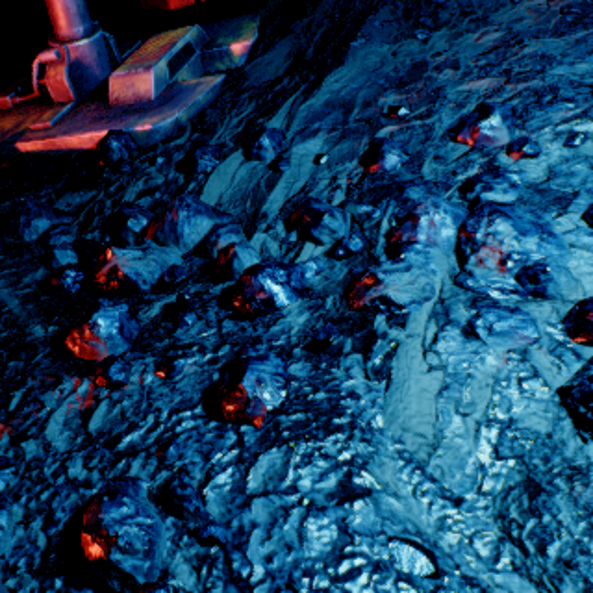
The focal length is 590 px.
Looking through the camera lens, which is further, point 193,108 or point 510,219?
point 193,108

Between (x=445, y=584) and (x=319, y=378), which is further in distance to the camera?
(x=319, y=378)

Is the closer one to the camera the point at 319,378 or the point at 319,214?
the point at 319,378

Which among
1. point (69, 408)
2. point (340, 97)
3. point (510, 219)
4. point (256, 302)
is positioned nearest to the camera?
point (69, 408)

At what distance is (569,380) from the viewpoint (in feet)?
5.63

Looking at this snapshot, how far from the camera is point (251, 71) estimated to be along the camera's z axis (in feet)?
13.1

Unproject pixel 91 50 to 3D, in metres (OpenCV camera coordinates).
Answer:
(-1.42, -1.68, 3.89)

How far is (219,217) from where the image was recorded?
2.60 metres

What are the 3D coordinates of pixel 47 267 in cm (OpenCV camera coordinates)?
(-115, -13, 256)

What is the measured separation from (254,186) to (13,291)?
3.97ft

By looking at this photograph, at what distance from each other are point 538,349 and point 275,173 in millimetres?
1514

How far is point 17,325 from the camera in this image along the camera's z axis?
217cm

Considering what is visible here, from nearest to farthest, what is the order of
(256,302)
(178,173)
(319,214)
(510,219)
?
(256,302) → (510,219) → (319,214) → (178,173)

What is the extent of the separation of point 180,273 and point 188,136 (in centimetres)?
137

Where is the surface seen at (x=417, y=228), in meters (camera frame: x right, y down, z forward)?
(0.40, -0.24, 2.20)

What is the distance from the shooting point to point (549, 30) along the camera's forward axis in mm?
3446

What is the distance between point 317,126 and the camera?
3.14 m

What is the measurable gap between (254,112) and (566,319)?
214 centimetres

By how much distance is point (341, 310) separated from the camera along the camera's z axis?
6.65ft

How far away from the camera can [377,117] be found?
3098 mm

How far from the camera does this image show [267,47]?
168 inches

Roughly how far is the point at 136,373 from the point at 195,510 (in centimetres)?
60

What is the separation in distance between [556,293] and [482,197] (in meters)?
0.52
